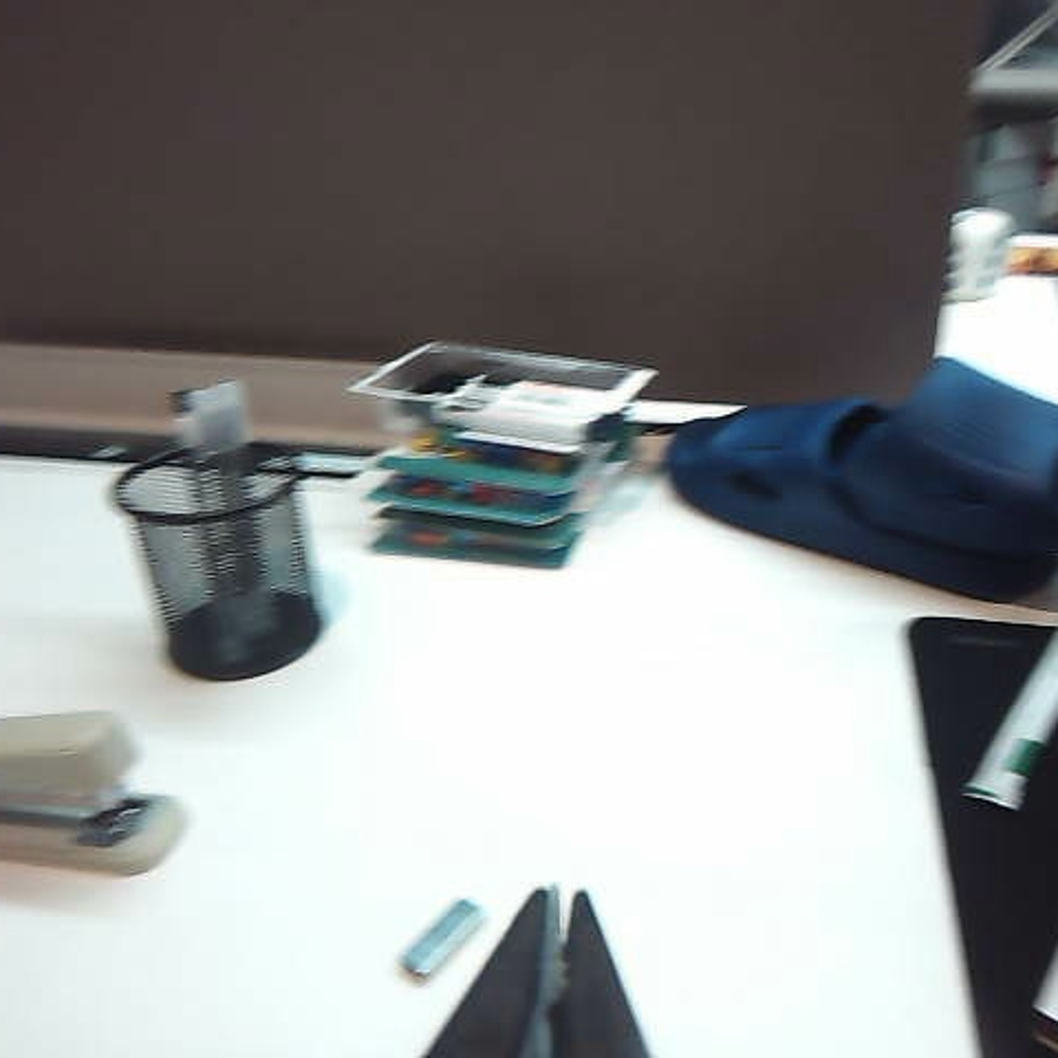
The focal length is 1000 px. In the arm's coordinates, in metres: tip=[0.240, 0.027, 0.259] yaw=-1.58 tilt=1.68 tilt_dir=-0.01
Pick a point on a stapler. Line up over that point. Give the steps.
Stapler: pixel (31, 783)
Spot straight below the gripper: below the picture
Offset right in the picture ~ -0.243 m
Offset up in the picture ~ 0.242 m
Picture right, in the arm's axes = (cos(yaw), sin(yaw)) = (cos(-1.58), sin(-1.58)) = (-0.009, -1.000)
Picture up, in the arm's axes = (-sin(yaw), cos(yaw)) = (1.000, -0.009)
Move = offset right * picture right + offset up * picture up = -0.243 * (-0.009, -1.000) + 0.242 * (1.000, -0.009) = (0.244, 0.241) m
New position = tip + move = (0.240, 0.027) + (0.244, 0.241) = (0.484, 0.268) m
Length of the move = sqrt(0.244**2 + 0.241**2) = 0.343 m
Lined up before the move (within 0.02 m)? 0.343 >= 0.02, so no
